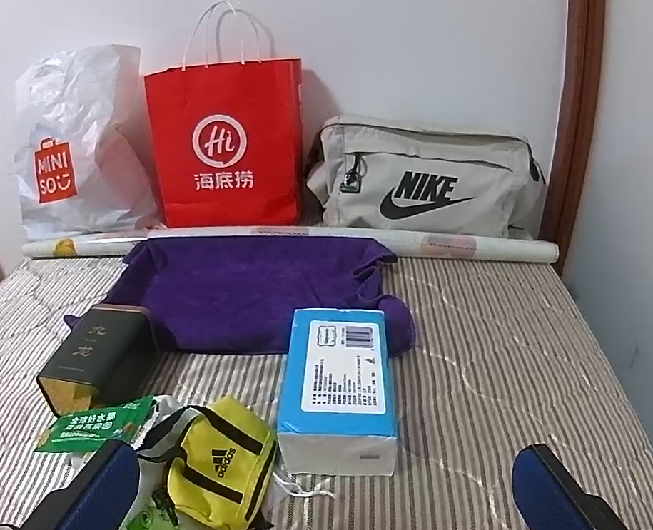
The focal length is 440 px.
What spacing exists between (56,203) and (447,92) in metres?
0.689

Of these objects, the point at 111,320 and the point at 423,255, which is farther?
the point at 423,255

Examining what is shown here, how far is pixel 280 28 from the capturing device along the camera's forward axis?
0.668 meters

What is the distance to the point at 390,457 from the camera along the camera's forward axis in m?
0.309

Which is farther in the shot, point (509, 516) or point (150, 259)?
point (150, 259)

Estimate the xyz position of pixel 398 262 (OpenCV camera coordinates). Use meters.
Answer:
(0.106, -0.005, 0.640)

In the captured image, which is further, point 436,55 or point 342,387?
point 436,55

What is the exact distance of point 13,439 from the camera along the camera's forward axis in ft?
1.096

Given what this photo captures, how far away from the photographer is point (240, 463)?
12.24 inches

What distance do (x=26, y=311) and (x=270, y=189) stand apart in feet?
1.376

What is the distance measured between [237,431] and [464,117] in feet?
2.176

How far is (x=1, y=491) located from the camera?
0.280 metres

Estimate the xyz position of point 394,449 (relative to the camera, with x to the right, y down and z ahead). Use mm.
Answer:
(51, 137, 305)

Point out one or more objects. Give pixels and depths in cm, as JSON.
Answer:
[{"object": "yellow pouch", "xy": [221, 471], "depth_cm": 29.9}, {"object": "purple towel", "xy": [245, 296], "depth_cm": 54.7}]

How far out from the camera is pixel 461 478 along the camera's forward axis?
1.053 ft

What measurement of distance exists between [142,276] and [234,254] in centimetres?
13.5

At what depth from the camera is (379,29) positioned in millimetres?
669

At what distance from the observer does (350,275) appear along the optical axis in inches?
22.83
